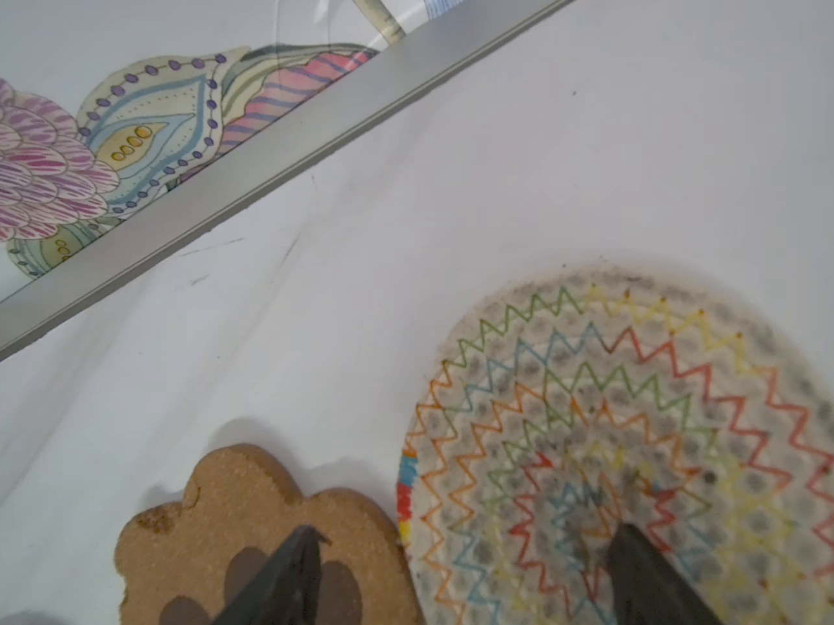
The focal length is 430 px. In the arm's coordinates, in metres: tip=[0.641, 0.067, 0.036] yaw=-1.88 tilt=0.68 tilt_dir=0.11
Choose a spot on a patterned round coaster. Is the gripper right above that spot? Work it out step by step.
Patterned round coaster: at (620, 398)
Going straight down, the gripper lands at: (474, 528)
Gap right in the picture ≈ 0.035 m
Gap up in the picture ≈ 0.030 m
Picture right, in the arm's axes = (cos(yaw), sin(yaw)) = (cos(-1.88), sin(-1.88)) = (-0.304, -0.953)
Picture up, in the arm's axes = (-sin(yaw), cos(yaw)) = (0.953, -0.304)
Move = gap right · picture right + gap up · picture up = 0.035 · (-0.304, -0.953) + 0.030 · (0.953, -0.304) = (0.018, -0.042) m
New position = tip + move = (0.641, 0.067) + (0.018, -0.042) = (0.659, 0.025) m
Length of the move = √(0.018² + (-0.042)²) = 0.046 m
Lined up (within 0.02 m)? 0.046 ≥ 0.02, so no
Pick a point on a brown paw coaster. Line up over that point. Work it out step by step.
Brown paw coaster: at (194, 546)
Going straight down, the gripper lands at: (474, 528)
Gap right in the picture ≈ -0.089 m
Gap up in the picture ≈ -0.013 m
Picture right, in the arm's axes = (cos(yaw), sin(yaw)) = (cos(-1.88), sin(-1.88)) = (-0.304, -0.953)
Picture up, in the arm's axes = (-sin(yaw), cos(yaw)) = (0.953, -0.304)
Move = gap right · picture right + gap up · picture up = -0.089 · (-0.304, -0.953) + (-0.013) · (0.953, -0.304) = (0.015, 0.089) m
New position = tip + move = (0.641, 0.067) + (0.015, 0.089) = (0.656, 0.156) m
Length of the move = √(0.015² + 0.089²) = 0.090 m
Already lined up (within 0.02 m)? 0.090 ≥ 0.02, so no
